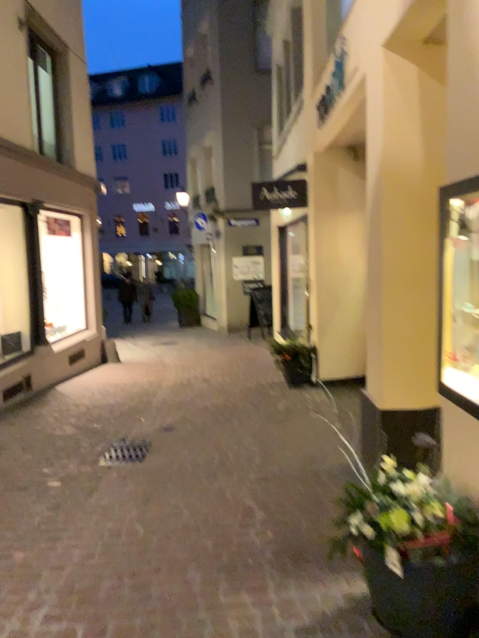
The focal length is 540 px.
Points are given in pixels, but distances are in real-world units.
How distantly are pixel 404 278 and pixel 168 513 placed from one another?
2.03m

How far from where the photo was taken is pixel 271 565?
8.64ft

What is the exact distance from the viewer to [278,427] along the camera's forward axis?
4.68m

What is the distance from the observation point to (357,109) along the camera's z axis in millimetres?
3633

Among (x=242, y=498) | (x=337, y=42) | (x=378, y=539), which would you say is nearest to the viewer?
(x=378, y=539)

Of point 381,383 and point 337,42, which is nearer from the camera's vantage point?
point 381,383

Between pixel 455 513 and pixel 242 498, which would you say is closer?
pixel 455 513

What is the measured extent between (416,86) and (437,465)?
2.20m

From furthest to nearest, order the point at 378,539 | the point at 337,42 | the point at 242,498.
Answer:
1. the point at 337,42
2. the point at 242,498
3. the point at 378,539

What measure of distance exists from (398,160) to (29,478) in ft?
10.8

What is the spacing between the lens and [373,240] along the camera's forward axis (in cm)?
353

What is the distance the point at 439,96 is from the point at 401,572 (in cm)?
262

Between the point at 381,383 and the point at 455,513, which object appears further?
the point at 381,383

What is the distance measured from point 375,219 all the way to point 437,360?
44.5 inches

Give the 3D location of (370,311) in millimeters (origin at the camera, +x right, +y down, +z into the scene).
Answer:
(894, -49, 3685)

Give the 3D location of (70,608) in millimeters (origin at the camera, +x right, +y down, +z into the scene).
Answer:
(-723, 1244, 2324)

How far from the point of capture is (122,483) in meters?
3.74

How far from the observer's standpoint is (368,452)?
3527 mm

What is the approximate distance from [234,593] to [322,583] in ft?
1.32

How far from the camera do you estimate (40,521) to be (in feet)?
10.5

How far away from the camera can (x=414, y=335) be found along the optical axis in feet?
10.9

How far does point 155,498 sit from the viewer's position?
3473 mm

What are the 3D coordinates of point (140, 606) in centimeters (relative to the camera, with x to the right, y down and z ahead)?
(-43, 123, 232)
